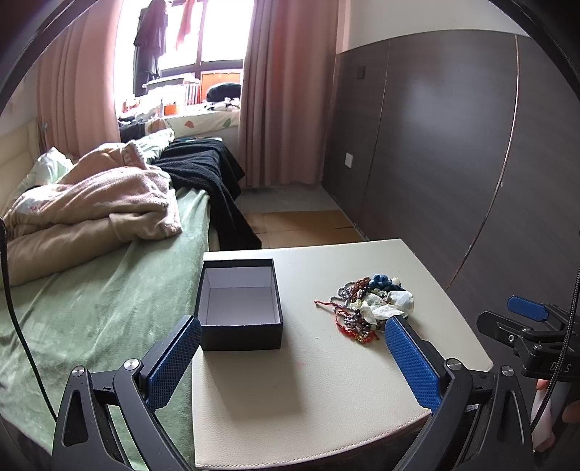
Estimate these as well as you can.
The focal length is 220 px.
1. How far does the point at (431, 361) lie from the point of view of this shot?
about 6.4 centimeters
2. How far does the point at (273, 83) lie from the point of view of this shot?
about 120.6 centimeters
3. How far does the point at (172, 124) lie from the point of view of this shot?
about 129.7 centimeters
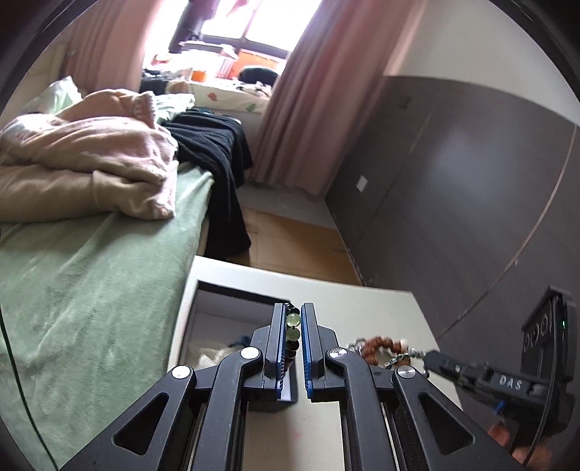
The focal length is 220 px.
4. How far does the point at (214, 87) lie from the point of view of this shot?
about 117.6 centimeters
5. How far does the point at (319, 269) lie from the point of view of this shot?
about 112.0 centimeters
6. How far does the point at (268, 430) lie from the point of view of this shot?
about 16.9 centimeters
